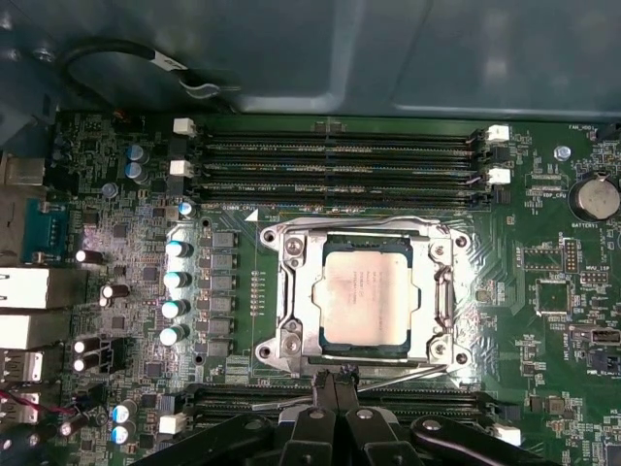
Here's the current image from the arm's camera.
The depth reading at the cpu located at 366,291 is 7.1 inches.
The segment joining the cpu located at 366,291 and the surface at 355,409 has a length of 2.9 inches.
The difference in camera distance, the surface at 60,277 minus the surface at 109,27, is 1.3 inches.
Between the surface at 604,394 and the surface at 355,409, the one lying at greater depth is the surface at 604,394.
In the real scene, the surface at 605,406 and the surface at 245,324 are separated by 7.0 inches, point to point.
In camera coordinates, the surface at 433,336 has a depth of 7.2 inches.
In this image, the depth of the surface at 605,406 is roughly 7.2 inches.
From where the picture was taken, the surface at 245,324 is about 7.4 inches away.
